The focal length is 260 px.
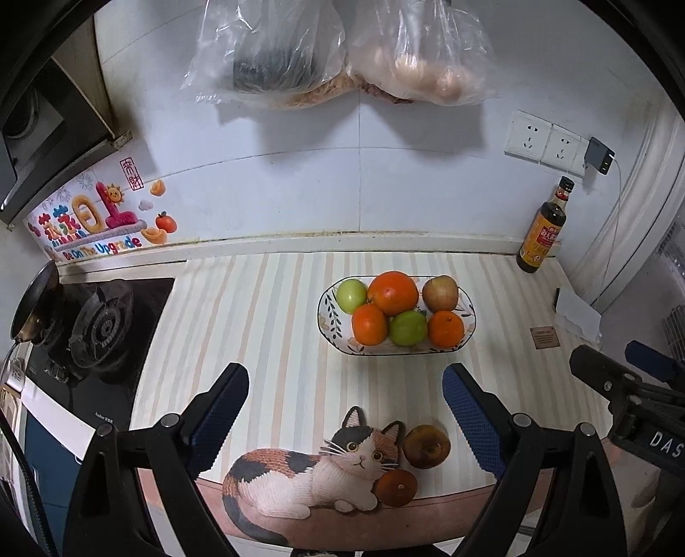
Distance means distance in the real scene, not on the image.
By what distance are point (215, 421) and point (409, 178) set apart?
44.7 cm

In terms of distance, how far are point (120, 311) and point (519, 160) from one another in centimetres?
87.7

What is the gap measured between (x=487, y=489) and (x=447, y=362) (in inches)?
8.82

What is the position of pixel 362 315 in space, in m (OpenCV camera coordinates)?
(0.028, 0.036, 0.377)

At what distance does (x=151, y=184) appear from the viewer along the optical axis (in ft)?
1.29

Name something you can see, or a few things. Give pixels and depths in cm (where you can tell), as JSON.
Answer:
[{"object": "brownish apple", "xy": [426, 446], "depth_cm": 27.1}, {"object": "fruit bowl", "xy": [330, 319], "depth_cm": 43.2}, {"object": "dark orange fruit", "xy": [396, 487], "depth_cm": 24.1}, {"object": "wall sticker", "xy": [92, 223]}, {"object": "reddish apple", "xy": [440, 292], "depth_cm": 40.2}, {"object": "stove", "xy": [94, 339]}]

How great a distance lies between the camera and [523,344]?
1.300 feet

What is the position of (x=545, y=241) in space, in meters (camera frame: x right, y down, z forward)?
(0.418, -0.102, 0.419)

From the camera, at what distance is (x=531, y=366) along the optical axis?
0.37m

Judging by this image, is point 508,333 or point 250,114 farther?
point 508,333

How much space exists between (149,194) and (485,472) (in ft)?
2.58

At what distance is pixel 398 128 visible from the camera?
0.34 metres

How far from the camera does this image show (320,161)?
0.40 meters

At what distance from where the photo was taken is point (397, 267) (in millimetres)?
515

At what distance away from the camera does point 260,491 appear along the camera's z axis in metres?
0.28

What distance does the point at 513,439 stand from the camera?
5.9 centimetres

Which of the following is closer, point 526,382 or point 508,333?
point 526,382

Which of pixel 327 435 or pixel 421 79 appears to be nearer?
pixel 421 79
